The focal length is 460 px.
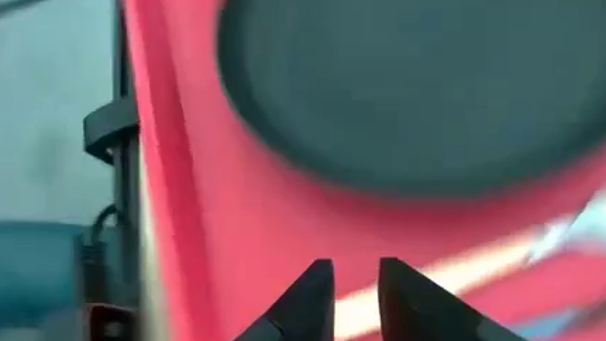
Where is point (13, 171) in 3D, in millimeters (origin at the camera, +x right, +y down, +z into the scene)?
(-961, 4, 1511)

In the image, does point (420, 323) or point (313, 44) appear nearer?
point (420, 323)

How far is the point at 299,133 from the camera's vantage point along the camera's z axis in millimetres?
242

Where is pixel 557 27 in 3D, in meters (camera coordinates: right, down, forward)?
(0.131, -0.073, 0.235)

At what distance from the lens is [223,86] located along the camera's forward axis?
0.810 ft

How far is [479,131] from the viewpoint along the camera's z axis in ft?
0.736

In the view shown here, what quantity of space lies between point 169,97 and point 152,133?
0.033 metres

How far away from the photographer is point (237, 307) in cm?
23.8

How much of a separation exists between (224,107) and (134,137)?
0.219ft

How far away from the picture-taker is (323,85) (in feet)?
0.860

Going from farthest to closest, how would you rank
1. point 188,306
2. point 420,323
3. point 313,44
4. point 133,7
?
point 133,7, point 313,44, point 188,306, point 420,323

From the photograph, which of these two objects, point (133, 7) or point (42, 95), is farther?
point (42, 95)

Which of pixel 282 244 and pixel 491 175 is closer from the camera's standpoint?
pixel 491 175

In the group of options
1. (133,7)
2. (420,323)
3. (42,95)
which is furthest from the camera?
(42,95)

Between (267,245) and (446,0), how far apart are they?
0.171 metres

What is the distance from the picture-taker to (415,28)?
0.856 ft

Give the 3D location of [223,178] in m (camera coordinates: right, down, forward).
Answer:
(-0.047, 0.005, 0.269)

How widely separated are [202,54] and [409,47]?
0.137m

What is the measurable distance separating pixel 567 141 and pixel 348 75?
118mm

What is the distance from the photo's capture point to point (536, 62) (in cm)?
23.1

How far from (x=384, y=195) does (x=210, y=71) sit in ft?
0.509

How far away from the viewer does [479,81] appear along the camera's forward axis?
0.238 meters

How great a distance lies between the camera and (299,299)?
7.9 cm
